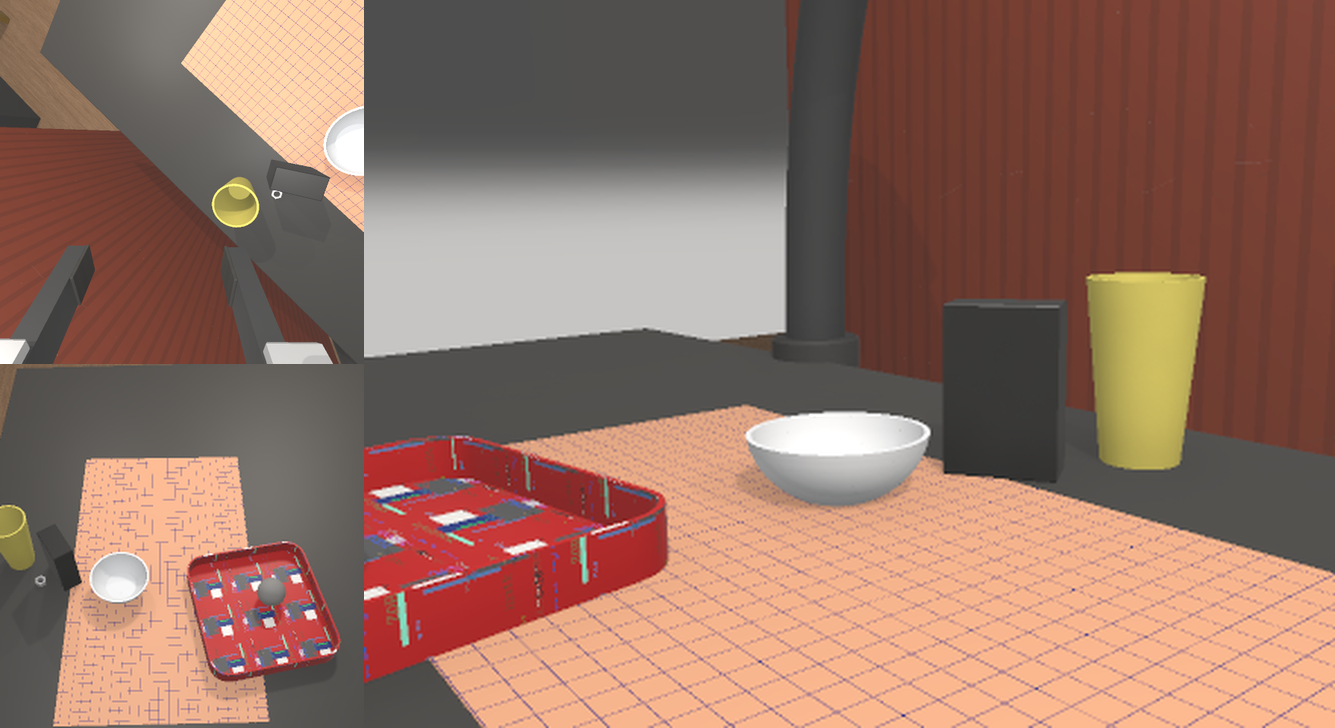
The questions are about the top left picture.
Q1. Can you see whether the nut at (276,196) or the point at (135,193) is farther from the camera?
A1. The point at (135,193), I'd say.

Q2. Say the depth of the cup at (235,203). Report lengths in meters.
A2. I'd say 0.395 meters.

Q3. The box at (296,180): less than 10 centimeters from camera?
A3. no

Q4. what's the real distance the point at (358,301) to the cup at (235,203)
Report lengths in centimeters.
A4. Around 27.4 centimeters, point to point.

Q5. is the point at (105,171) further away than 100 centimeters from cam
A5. no

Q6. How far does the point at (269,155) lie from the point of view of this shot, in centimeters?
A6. Estimated at 38.6 centimeters.

